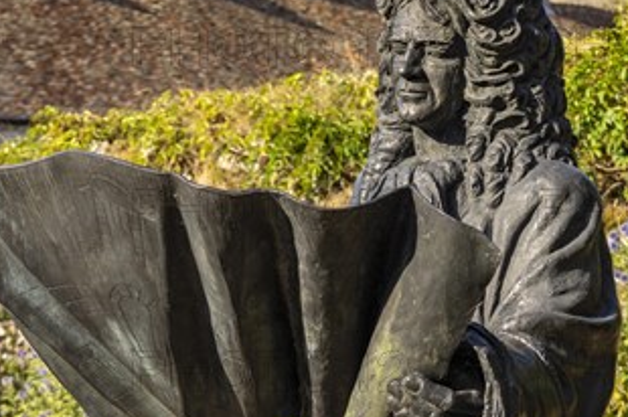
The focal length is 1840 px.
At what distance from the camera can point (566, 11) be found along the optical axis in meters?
34.5

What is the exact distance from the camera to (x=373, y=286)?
3079mm

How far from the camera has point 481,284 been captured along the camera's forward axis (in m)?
2.98

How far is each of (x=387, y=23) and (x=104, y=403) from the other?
0.96 m

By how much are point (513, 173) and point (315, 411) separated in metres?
0.66

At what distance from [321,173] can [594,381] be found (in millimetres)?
7388

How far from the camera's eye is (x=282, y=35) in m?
29.5

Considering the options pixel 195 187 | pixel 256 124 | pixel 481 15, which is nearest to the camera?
pixel 195 187

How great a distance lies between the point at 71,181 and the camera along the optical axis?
9.93 feet

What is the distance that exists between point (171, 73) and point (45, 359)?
23.4 metres

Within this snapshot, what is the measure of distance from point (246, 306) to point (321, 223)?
7.9 inches

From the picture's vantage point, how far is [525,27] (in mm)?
3528

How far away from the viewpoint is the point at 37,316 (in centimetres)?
316

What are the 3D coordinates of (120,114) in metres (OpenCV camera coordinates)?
(-1.31, -0.64, 12.47)

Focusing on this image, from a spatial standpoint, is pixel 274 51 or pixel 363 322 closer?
pixel 363 322

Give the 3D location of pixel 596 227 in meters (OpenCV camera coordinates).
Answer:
(0.53, 0.04, 3.44)

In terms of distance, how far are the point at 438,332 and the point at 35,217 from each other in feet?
2.30

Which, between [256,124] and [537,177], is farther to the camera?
[256,124]

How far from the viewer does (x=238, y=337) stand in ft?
10.0

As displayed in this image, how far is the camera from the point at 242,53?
1101 inches

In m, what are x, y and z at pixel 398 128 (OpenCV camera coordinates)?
(0.17, -0.16, 3.69)

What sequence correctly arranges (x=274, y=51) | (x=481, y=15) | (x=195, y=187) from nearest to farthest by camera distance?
1. (x=195, y=187)
2. (x=481, y=15)
3. (x=274, y=51)
